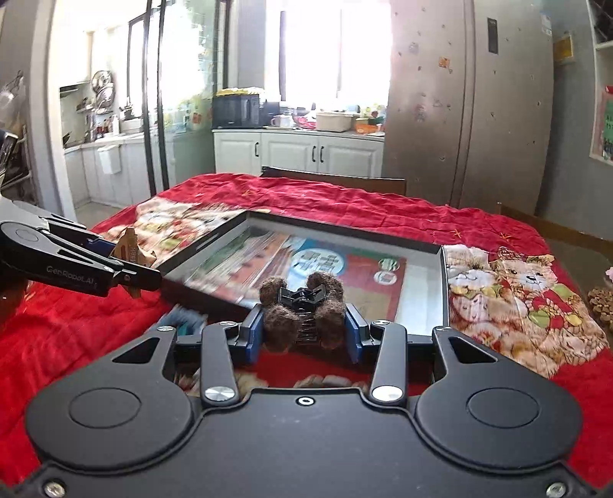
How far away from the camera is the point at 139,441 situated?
1.40 inches

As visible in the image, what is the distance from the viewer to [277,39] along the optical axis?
203.6 cm

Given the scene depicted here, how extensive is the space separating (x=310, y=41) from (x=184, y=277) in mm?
2384

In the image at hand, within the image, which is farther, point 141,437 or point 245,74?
point 245,74

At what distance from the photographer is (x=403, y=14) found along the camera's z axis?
102.4 cm

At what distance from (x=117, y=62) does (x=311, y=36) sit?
2.826 meters

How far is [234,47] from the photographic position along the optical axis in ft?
6.812

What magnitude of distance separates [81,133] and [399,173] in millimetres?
4009

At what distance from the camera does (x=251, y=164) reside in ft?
6.928

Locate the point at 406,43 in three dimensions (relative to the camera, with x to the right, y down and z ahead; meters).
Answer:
(0.501, -0.977, 1.096)

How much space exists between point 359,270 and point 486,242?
11.23 inches

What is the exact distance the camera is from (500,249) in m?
0.435

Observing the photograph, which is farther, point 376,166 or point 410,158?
point 376,166

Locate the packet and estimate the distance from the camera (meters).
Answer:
[128,247], 0.208 meters

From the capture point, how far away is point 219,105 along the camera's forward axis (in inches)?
80.51

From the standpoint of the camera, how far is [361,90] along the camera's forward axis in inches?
79.12

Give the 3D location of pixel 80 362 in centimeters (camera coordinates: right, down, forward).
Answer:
(-23.3, 12.7, 20.7)

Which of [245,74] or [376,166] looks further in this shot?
[245,74]
